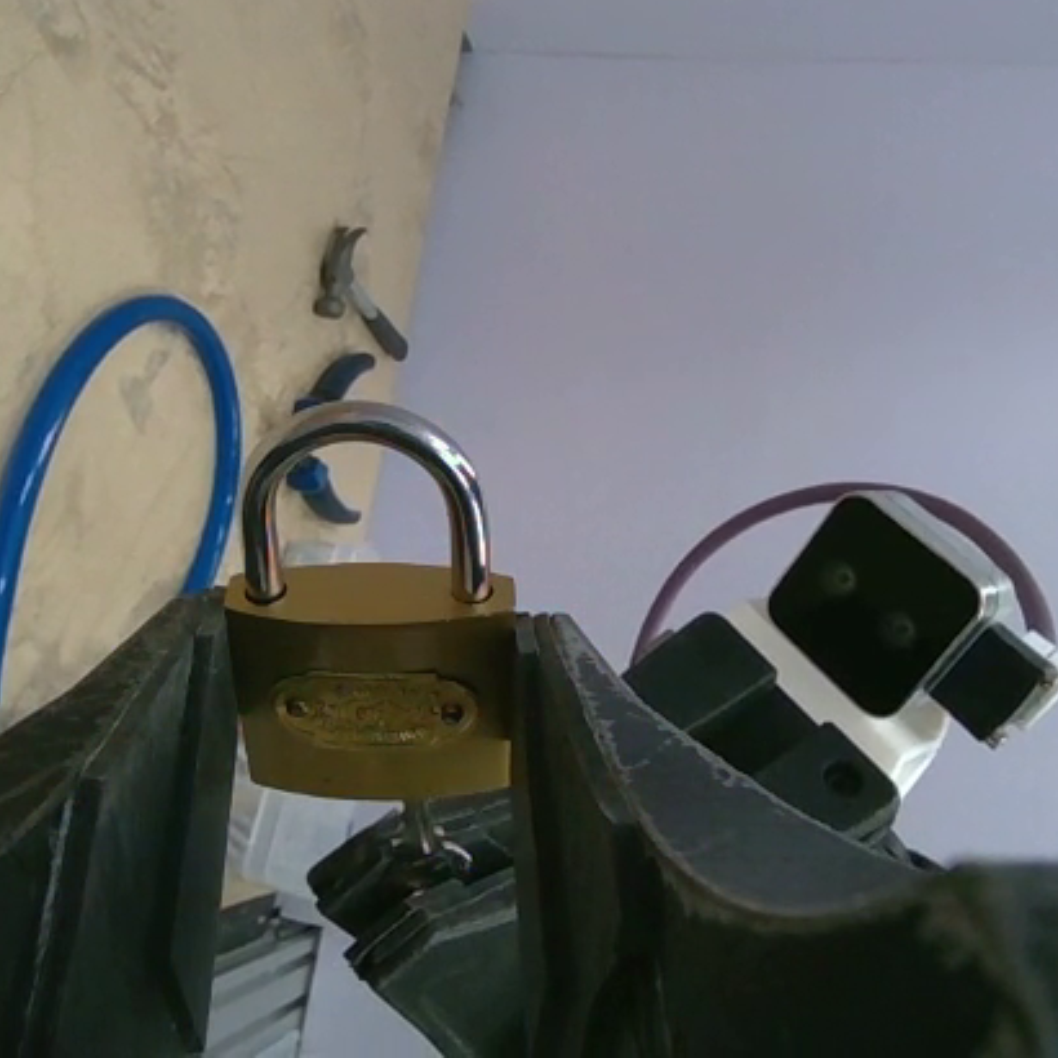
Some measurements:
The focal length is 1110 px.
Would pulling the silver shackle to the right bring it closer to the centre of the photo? yes
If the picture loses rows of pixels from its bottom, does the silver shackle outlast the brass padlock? yes
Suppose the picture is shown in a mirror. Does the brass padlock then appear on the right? yes
